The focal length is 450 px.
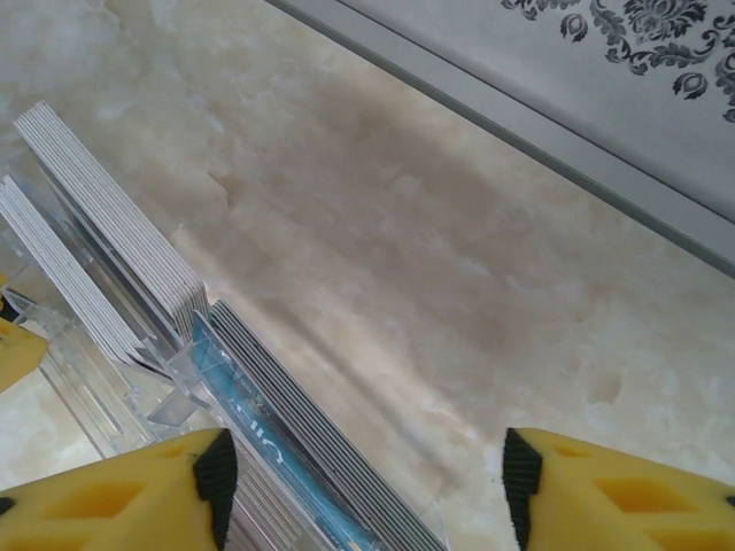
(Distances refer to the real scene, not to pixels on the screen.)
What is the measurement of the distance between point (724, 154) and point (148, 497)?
0.872 feet

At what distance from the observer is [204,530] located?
0.079 m

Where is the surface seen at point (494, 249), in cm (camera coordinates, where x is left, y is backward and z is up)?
(-6.6, -23.6, 1.6)

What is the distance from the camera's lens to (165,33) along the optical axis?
11.51 inches

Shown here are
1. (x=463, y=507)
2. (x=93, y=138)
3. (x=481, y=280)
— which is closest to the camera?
(x=463, y=507)

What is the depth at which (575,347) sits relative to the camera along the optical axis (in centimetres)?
22.0

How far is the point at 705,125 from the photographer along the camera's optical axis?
8.20 inches

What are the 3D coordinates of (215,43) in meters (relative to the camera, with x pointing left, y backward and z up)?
(0.098, -0.287, 0.152)

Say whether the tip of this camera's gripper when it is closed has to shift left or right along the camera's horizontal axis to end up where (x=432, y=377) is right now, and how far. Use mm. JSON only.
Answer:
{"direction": "right", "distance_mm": 31}

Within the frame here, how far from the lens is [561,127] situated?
246 millimetres

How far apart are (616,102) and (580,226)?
2.52 inches

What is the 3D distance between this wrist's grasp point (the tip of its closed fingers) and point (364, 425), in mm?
131

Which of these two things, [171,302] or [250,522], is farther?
[250,522]

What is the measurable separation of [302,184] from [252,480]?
157 mm

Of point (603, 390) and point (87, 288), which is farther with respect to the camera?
point (603, 390)

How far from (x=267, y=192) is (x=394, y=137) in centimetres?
7.9

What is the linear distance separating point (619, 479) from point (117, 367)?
239 millimetres

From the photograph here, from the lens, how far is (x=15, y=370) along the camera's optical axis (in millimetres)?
202

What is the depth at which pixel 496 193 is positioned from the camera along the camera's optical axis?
24.3cm

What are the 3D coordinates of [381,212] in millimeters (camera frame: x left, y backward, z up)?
(-8, -247, 37)

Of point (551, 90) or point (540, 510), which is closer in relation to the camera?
point (540, 510)

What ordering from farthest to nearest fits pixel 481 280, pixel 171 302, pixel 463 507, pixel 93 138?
pixel 93 138
pixel 481 280
pixel 463 507
pixel 171 302

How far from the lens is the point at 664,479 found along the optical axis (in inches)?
2.67

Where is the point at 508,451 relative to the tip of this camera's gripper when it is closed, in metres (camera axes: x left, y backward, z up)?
(-0.028, 0.002, 0.001)

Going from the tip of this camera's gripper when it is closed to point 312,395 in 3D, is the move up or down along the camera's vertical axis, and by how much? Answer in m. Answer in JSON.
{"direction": "down", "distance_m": 0.022}

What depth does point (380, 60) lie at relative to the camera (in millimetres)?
275

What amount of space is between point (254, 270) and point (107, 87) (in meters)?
0.163
